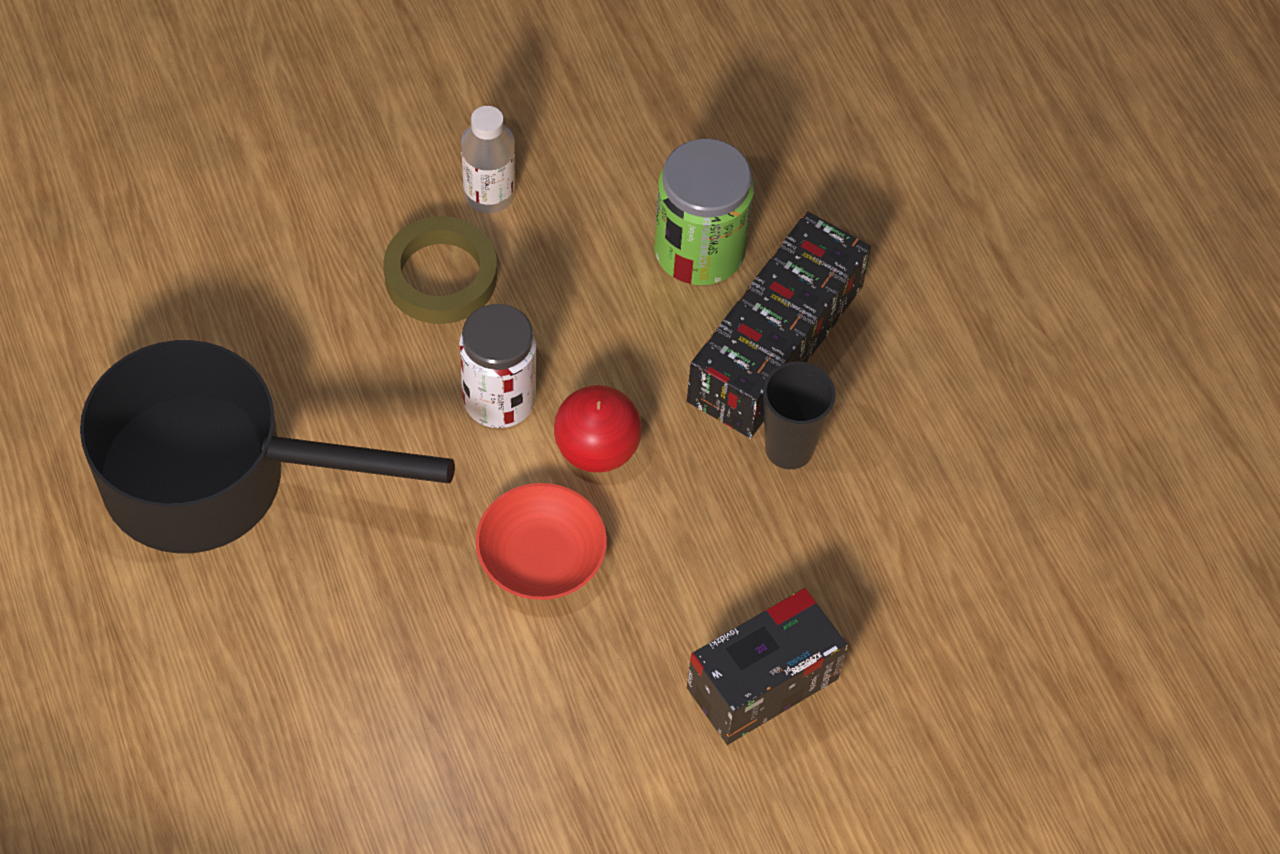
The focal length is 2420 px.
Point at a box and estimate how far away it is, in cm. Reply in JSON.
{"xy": [766, 665], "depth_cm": 206.4}
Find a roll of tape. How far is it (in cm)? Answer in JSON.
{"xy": [432, 236], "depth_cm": 234.4}
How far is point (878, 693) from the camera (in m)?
2.136
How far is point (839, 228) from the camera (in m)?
2.296
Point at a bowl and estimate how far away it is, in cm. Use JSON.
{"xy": [541, 541], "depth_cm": 219.5}
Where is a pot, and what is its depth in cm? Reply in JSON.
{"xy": [204, 447], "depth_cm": 223.1}
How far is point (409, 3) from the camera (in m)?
2.504
